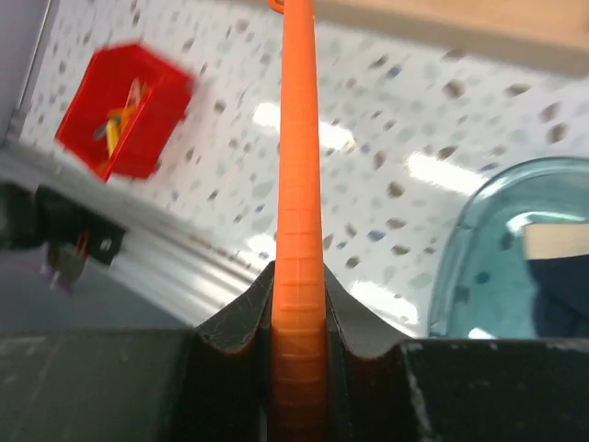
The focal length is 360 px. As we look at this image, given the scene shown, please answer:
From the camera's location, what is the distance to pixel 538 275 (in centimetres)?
35.7

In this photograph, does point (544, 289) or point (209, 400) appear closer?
point (209, 400)

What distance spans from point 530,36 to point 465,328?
0.290 m

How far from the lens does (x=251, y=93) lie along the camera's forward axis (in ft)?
1.592

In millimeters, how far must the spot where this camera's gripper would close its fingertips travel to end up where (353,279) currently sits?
292

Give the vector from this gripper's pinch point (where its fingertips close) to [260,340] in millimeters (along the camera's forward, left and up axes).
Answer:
(-73, 7, -6)

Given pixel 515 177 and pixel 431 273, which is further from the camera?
pixel 431 273

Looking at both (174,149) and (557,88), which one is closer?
(557,88)

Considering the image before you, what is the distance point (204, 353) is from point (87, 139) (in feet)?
1.949

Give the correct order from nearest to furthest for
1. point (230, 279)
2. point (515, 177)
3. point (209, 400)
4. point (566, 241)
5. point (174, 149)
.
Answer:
point (209, 400) < point (515, 177) < point (566, 241) < point (230, 279) < point (174, 149)

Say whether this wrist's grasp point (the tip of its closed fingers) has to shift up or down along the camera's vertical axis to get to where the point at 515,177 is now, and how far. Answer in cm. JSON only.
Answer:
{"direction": "up", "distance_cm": 5.9}

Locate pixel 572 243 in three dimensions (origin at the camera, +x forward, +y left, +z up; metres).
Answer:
(0.342, -0.259, -0.016)

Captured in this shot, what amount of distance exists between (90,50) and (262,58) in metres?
0.324

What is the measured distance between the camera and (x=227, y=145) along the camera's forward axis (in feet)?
1.624

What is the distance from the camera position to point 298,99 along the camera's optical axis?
129 millimetres

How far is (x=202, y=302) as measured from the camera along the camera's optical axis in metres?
0.499

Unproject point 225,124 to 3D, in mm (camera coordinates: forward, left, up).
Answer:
(497, 104, 140)

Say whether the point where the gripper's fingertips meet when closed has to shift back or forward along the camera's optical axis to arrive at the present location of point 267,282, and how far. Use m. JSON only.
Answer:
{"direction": "back", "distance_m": 0.032}

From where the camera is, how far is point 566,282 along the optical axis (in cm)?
33.3

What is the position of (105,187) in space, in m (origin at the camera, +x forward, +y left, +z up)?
(0.571, 0.312, 0.062)

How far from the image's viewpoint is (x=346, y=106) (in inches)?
17.31

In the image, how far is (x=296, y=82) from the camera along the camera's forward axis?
0.434ft

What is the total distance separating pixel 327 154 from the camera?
0.446m

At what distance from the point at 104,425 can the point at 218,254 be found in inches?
18.78

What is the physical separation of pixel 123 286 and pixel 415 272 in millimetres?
425

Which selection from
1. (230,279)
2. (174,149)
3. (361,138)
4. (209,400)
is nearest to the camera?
(209,400)

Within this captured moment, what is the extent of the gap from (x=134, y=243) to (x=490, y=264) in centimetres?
48.1
